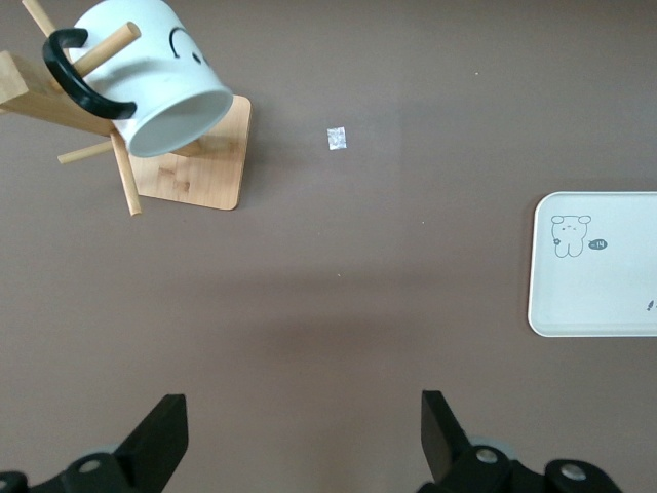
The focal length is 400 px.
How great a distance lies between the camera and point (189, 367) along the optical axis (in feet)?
2.011

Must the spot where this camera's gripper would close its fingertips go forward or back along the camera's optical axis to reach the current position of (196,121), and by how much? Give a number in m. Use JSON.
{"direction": "forward", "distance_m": 0.179}

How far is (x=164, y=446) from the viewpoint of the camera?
129mm

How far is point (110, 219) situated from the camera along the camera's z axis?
58.1 centimetres

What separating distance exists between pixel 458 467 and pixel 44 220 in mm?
668

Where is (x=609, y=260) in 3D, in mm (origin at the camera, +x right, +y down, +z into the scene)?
(417, 14, 592)

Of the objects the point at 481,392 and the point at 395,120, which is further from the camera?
the point at 481,392

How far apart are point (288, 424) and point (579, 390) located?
0.463m

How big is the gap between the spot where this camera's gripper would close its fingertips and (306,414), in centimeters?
50.2

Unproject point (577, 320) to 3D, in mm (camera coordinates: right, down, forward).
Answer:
(376, 107, 605)

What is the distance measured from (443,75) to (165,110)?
41.1 cm

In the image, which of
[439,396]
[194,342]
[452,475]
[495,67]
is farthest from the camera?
[194,342]

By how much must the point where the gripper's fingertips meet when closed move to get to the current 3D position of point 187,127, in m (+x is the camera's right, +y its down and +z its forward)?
(-0.116, -0.169, 0.181)

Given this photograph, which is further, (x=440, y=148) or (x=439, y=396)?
(x=440, y=148)

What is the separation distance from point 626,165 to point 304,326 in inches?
20.85

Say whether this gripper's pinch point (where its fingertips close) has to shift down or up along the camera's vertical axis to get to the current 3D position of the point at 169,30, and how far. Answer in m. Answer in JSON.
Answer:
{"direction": "up", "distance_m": 0.223}

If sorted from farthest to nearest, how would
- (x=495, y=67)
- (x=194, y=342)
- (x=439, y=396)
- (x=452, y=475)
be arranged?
(x=194, y=342)
(x=495, y=67)
(x=439, y=396)
(x=452, y=475)

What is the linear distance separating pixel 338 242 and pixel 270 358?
20.8 centimetres

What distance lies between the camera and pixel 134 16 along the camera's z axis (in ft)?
0.908

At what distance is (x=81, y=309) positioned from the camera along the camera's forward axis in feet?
1.966

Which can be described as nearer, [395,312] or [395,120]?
[395,120]

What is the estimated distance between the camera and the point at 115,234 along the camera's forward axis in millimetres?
584

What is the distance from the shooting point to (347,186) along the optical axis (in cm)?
57.7

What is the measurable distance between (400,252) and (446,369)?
0.199m

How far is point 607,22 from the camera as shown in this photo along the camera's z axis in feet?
1.798

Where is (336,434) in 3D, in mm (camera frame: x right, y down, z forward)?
(7, 293, 631)

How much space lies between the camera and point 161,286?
595 millimetres
